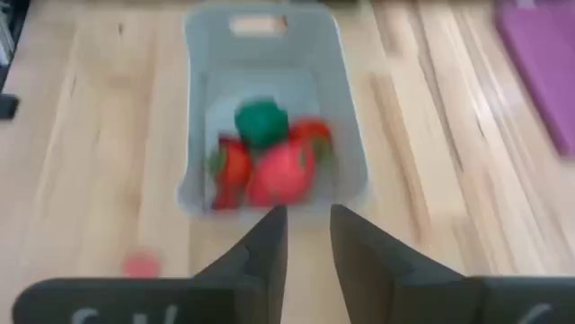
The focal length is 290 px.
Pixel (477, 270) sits 26.9 centimetres from the camera.
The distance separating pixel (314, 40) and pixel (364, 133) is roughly 11.1 centimetres.
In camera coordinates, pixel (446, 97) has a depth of 34.5 centimetres.
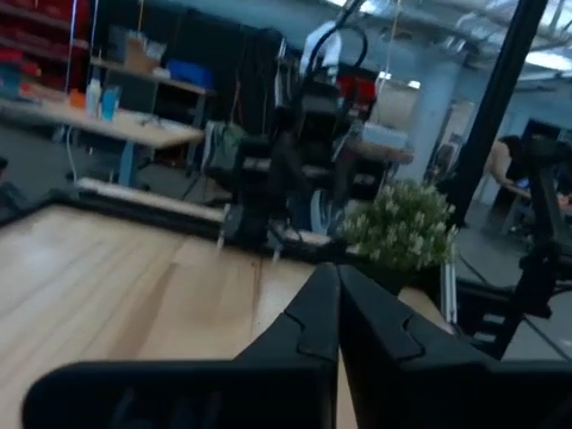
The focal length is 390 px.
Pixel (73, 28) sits 347.7 centimetres from the camera.
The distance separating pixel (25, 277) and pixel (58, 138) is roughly 373.8 centimetres.
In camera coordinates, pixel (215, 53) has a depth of 374.5 centimetres.
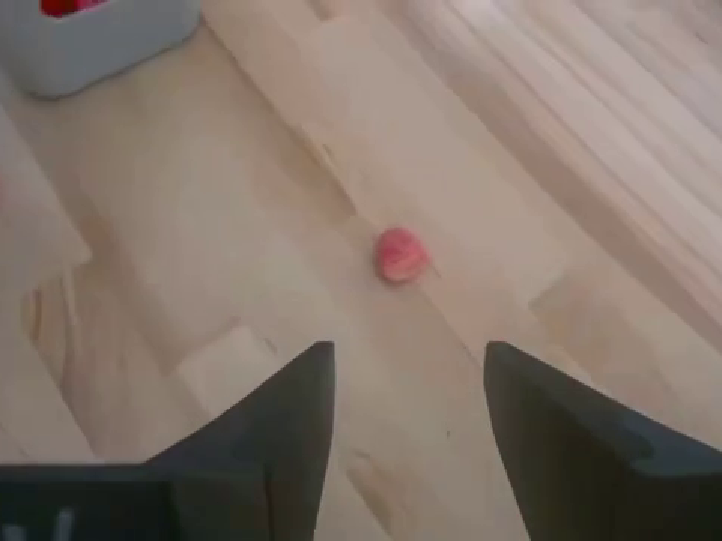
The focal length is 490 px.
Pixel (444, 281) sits 28.5 centimetres from the camera.
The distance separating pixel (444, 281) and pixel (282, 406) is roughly 22.1 centimetres.
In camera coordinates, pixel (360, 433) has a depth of 24.9 centimetres.
